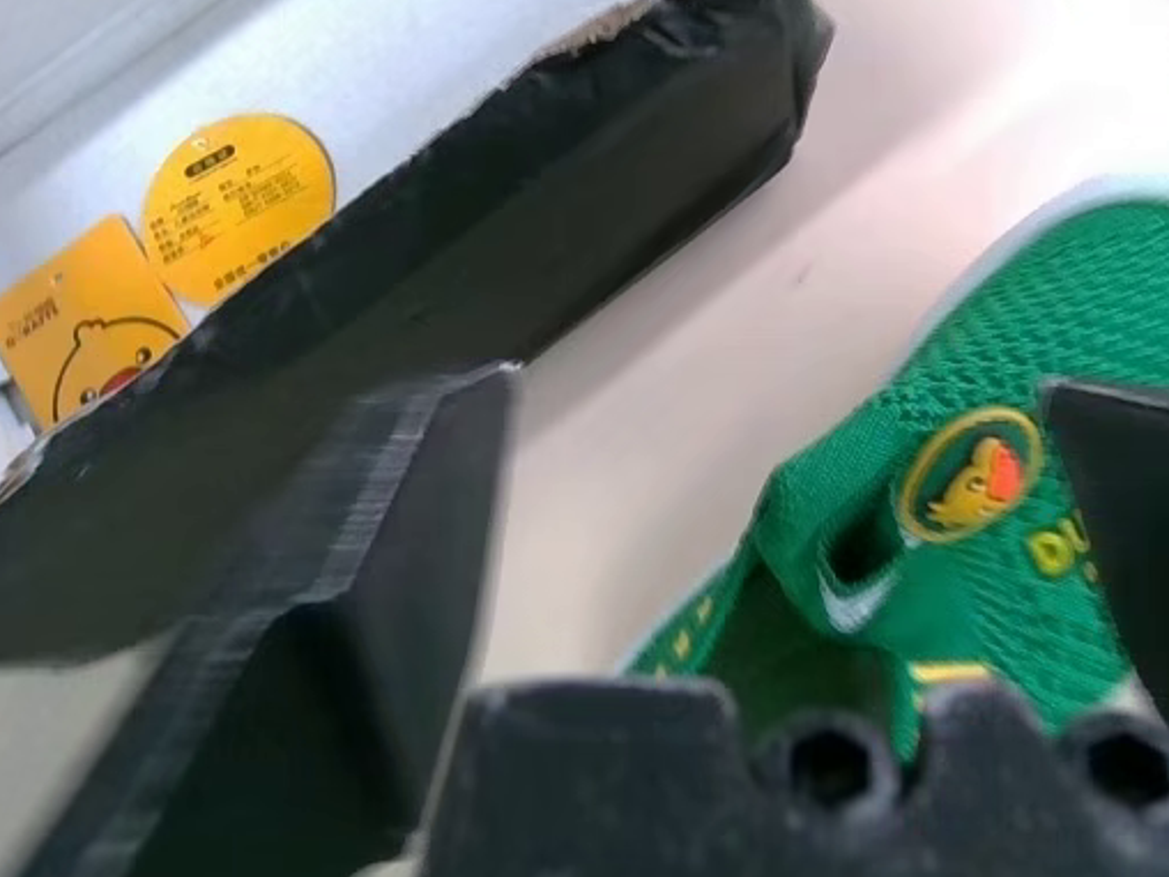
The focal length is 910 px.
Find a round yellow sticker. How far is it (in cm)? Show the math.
Location: (247, 185)
Endpoints: (150, 259), (312, 138)
Span in pixels = √((312 − 150)² + (259 − 138)²) = 202 px
True span ≈ 4.7 cm
Depth = focal length × true span / span in pixels = 910 × 4.7 / 202 = 21.2 cm
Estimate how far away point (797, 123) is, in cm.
18.9
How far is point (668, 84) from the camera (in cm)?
14.4
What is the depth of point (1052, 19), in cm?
19.1
